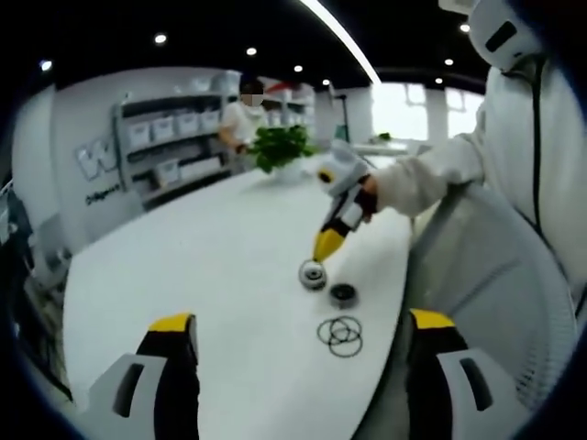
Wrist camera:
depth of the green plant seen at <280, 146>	87.0 centimetres
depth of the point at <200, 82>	179.7 centimetres
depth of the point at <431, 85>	305.4 centimetres
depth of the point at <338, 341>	21.9 centimetres
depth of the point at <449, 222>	27.9 centimetres
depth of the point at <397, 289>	28.6 centimetres
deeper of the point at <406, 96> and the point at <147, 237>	The point at <406, 96>
